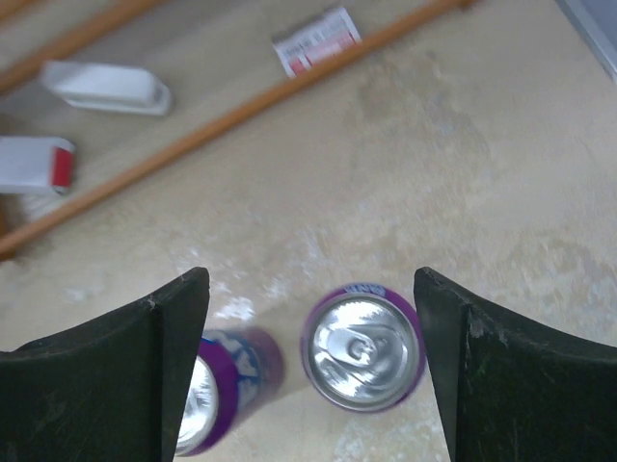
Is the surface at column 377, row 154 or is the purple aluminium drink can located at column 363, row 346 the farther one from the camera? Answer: the surface at column 377, row 154
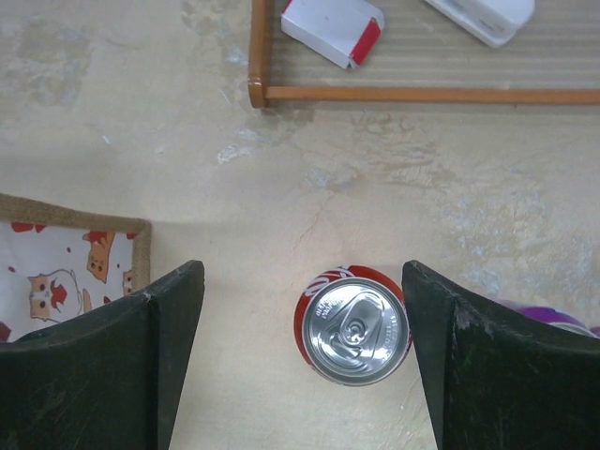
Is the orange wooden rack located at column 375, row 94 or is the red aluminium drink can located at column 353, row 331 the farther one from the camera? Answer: the orange wooden rack
